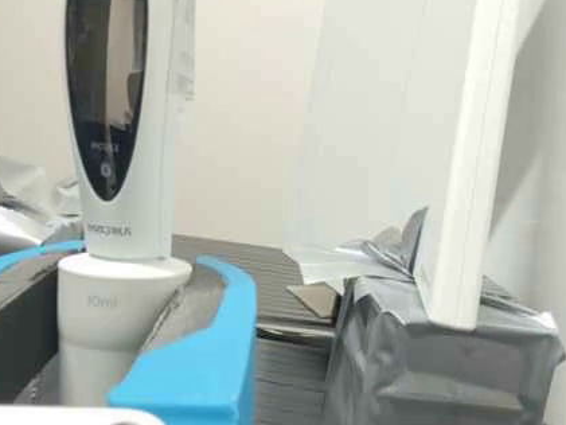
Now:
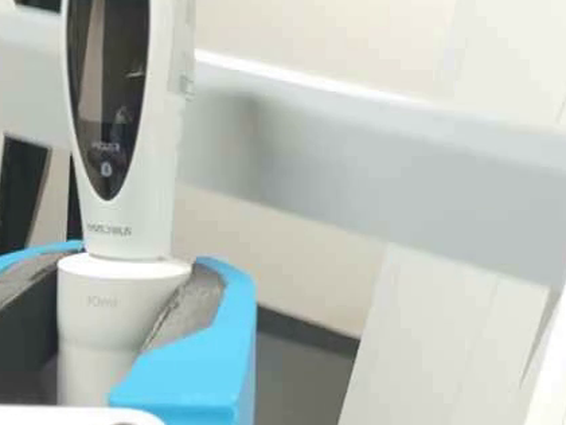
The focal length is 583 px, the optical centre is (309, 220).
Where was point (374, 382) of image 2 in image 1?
[314, 184]
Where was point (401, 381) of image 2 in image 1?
[342, 158]
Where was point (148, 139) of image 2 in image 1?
moved
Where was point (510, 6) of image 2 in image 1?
out of view
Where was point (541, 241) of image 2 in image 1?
out of view
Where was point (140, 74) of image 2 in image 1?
moved
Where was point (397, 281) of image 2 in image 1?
[327, 86]
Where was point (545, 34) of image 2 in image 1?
out of view
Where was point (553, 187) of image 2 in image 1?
out of view
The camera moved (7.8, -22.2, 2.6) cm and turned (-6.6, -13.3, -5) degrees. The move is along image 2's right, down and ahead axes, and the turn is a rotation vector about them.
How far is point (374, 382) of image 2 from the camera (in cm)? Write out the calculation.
In image 1: (314, 184)
Lens distortion: small
Without the rotation = (314, 184) rotated by (6.6, 13.3, 5) degrees = (459, 120)
Parallax in y = 120 - 382 = -262 px
Pixels from centre = 120 - 220 = -100 px
Depth = (focal length · move down - pixels from centre · move ahead) / parallax = (583 · (-22.2) - (-100) · 2.6) / (-262) = (-12942.6 - (-260)) / (-262) = -12682.6 / (-262) = 48.4 cm
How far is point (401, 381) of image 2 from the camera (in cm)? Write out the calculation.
In image 1: (342, 158)
Lens distortion: small
Without the rotation = (342, 158) rotated by (6.6, 13.3, 5) degrees = (493, 94)
Parallax in y = 94 - 381 = -287 px
Pixels from centre = 94 - 220 = -126 px
Depth = (focal length · move down - pixels from centre · move ahead) / parallax = (583 · (-22.2) - (-126) · 2.6) / (-287) = (-12942.6 - (-327.6)) / (-287) = -12615 / (-287) = 44.0 cm
